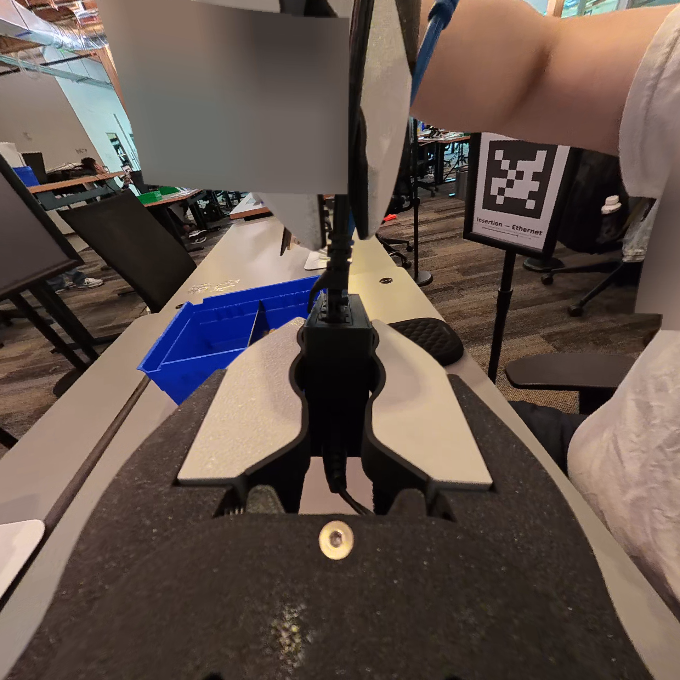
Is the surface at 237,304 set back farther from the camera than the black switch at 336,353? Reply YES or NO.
YES
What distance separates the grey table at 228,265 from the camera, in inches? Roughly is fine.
Estimated at 46 inches.
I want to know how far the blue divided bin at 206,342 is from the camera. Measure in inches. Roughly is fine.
Roughly 24 inches from the viewpoint.
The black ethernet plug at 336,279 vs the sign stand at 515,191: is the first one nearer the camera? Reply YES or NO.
YES
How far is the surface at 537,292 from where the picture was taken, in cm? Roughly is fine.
Around 184 centimetres.
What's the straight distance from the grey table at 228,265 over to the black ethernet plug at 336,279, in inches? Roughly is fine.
Roughly 47 inches.
